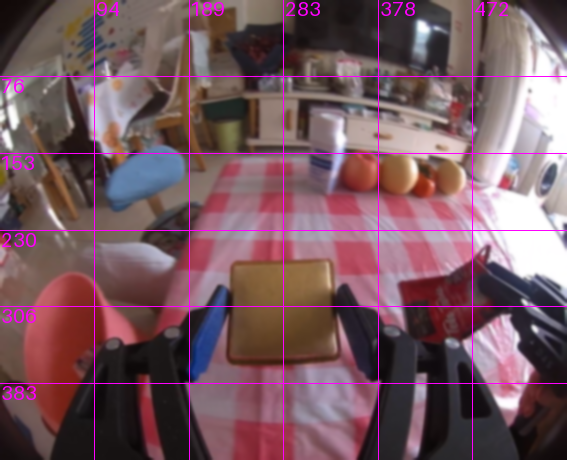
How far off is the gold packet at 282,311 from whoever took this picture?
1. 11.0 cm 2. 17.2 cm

1

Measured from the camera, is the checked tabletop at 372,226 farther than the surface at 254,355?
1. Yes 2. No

1

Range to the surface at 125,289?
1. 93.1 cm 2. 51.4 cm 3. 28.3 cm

3

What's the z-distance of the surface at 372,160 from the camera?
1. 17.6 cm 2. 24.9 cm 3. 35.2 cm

3

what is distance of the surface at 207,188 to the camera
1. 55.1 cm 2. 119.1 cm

2

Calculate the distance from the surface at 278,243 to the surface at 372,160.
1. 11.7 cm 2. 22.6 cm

2

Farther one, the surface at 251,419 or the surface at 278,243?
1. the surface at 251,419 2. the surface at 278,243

2

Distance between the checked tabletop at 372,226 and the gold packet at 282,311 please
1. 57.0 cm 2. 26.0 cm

2

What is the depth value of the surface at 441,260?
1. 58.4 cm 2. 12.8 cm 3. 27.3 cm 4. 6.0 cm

3

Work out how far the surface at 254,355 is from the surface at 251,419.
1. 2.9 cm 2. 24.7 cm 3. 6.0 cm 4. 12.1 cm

4

